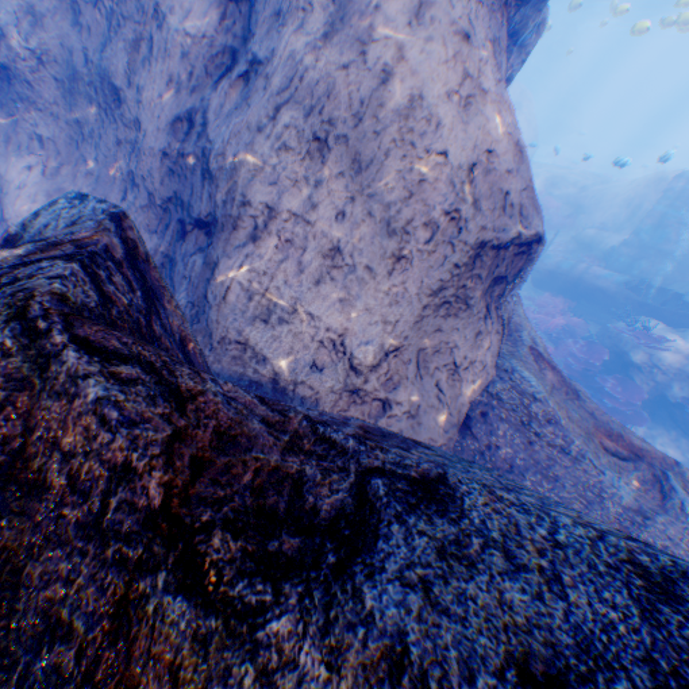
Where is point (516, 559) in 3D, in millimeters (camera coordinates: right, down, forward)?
(577, 729, 1548)

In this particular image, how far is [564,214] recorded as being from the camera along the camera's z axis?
23.3 m

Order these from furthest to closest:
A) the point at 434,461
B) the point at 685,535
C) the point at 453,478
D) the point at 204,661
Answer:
the point at 685,535 → the point at 434,461 → the point at 453,478 → the point at 204,661

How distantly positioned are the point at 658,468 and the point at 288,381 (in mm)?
4145

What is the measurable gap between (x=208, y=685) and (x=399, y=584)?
23.0 inches

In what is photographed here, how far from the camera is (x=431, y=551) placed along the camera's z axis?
59.0 inches

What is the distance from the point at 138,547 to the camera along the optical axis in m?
1.28

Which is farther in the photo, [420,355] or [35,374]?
[420,355]

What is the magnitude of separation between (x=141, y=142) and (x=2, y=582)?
6329 millimetres

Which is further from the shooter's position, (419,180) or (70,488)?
(419,180)

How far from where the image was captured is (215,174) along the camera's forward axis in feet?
15.8

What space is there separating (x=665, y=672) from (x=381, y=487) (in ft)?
3.06

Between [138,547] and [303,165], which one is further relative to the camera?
[303,165]

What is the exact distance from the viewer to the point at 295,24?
4.31 m

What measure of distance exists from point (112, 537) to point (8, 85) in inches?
345

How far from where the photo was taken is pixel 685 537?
4695 millimetres

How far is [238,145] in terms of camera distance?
449cm

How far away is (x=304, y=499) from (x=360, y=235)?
3.26 m

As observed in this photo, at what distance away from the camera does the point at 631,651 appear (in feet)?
4.24

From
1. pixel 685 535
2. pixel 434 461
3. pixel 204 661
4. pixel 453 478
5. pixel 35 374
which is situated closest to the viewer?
pixel 204 661

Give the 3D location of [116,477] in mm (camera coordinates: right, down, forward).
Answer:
(-721, 417, 1323)

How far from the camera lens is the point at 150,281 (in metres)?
2.85

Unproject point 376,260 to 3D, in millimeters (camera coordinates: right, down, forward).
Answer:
(313, -887, 4502)
